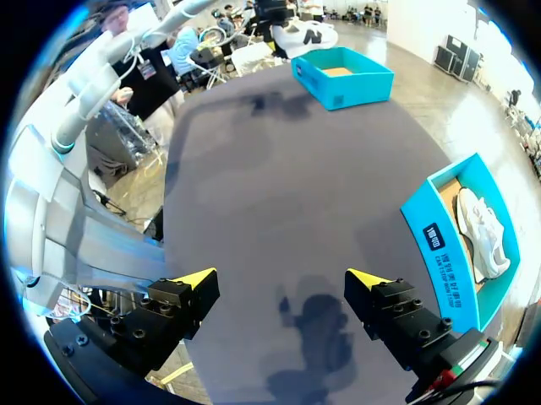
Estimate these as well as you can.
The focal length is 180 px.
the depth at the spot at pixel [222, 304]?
0.356 meters.

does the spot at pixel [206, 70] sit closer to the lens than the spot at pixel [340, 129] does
No.

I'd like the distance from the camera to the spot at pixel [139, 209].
1.567 meters.

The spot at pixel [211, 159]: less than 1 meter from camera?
Yes.

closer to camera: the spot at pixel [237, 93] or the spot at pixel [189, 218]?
The spot at pixel [189, 218].

